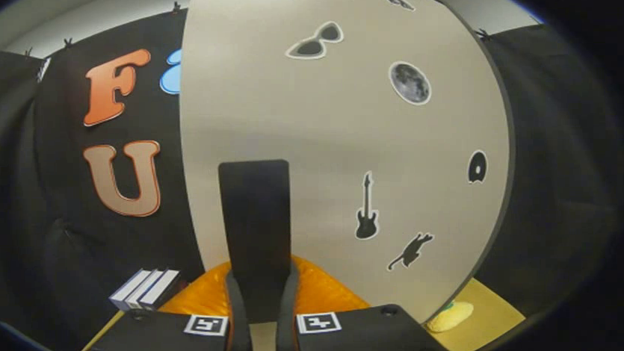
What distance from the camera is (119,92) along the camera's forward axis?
0.549 metres

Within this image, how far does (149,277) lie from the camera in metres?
0.415

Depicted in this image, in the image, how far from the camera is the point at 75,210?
0.568m

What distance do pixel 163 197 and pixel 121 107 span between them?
360 millimetres

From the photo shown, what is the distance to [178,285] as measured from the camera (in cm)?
42.8

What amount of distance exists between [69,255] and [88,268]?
4.52 inches

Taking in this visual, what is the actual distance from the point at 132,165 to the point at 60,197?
0.424 metres

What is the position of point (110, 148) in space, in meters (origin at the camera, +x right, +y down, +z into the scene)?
(-0.617, -0.101, 0.567)

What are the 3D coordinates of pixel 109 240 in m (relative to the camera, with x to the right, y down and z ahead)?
(-0.687, 0.268, 0.604)

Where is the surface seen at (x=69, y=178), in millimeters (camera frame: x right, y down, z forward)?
(-849, 7, 551)

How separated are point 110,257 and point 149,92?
0.684 metres

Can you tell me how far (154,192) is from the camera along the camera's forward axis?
1.980ft

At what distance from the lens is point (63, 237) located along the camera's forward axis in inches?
21.82

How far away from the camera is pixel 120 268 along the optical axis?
24.47 inches

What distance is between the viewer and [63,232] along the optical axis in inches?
21.76

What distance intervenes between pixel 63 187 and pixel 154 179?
45.6 cm

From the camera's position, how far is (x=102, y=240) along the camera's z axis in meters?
0.600

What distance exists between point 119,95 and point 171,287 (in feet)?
2.173
